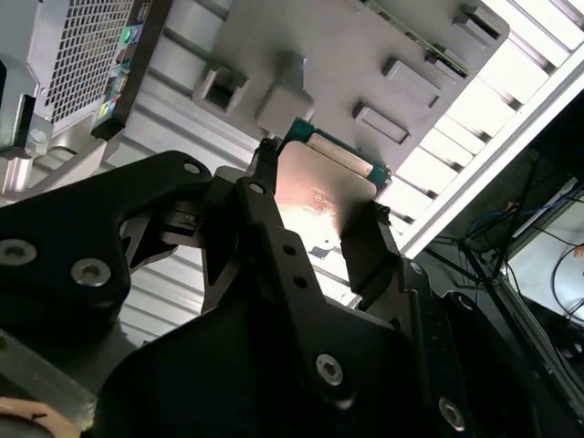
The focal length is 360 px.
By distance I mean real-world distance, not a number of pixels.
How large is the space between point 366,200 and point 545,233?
1426 mm

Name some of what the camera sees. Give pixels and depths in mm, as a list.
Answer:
- cpu (323, 193): 146 mm

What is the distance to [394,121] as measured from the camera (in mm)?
355

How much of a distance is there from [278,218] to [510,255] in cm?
148.3

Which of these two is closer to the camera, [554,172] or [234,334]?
[234,334]

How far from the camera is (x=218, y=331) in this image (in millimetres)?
68

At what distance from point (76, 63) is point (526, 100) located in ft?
1.27

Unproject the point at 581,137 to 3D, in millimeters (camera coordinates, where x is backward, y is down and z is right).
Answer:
(-1085, -243, 883)

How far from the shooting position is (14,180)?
8.75 inches

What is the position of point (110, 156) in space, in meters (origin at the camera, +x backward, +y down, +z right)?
(-0.390, -0.066, -0.195)

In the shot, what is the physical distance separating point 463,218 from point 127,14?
1420 millimetres

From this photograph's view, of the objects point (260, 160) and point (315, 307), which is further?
point (260, 160)

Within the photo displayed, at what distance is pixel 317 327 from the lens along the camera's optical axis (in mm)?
69

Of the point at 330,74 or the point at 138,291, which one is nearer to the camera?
the point at 330,74

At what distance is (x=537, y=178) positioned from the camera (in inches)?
50.74

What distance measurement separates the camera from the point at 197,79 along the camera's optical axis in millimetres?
346

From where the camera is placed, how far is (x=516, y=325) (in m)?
1.03

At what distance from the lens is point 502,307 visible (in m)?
1.05
